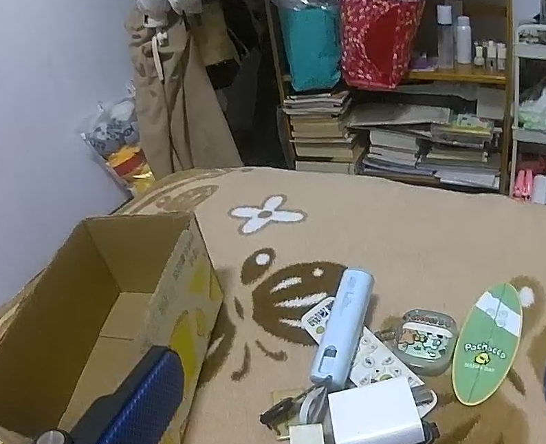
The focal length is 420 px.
Is distance camera to the wooden shelf @ (401,74) smaller than 200cm? Yes.
Is distance camera to the empty cardboard box @ (105,321) smaller than 67cm? Yes.
Is distance camera to pixel (498,31) smaller than 70cm? No.
Is distance camera to pixel (313,20) smaller than 220cm? Yes.
Is distance camera to the white charger block @ (375,419) smaller than 10cm? No.
Is distance camera to pixel (386,119) smaller than 300cm? Yes.
I need to know: is pixel (520,341) over 60cm from the camera? No.
Along the viewing direction, how far away is pixel (245,61), in centimetres? About 136.2cm.
